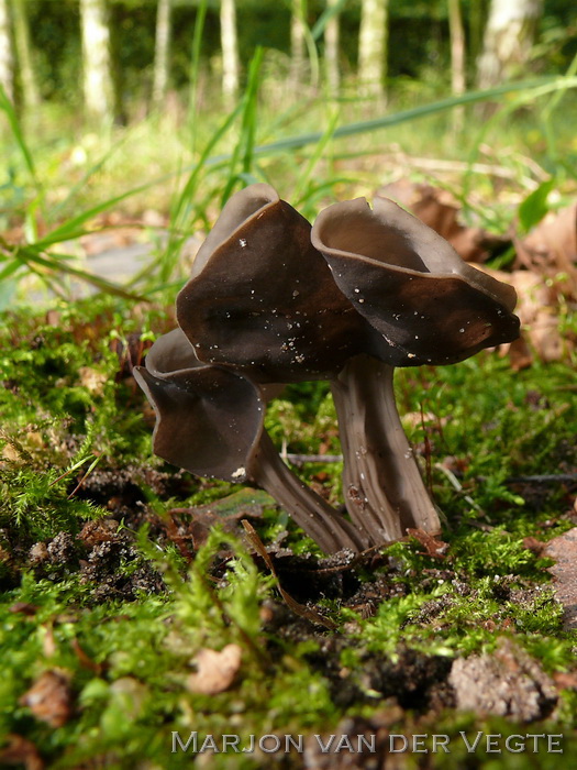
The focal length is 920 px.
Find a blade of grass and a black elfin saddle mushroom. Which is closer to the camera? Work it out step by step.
Blade of grass: at (246, 128), depth ≈ 24.3 cm
Black elfin saddle mushroom: at (318, 336), depth ≈ 15.3 cm
Comparison: 15.3 < 24.3
Closer to the camera: black elfin saddle mushroom
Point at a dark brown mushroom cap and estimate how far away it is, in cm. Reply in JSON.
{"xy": [412, 286], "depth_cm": 14.0}
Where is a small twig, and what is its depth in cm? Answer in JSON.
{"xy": [284, 593], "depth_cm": 14.7}
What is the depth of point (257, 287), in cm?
14.6
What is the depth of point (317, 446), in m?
0.21
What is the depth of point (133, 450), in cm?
18.8
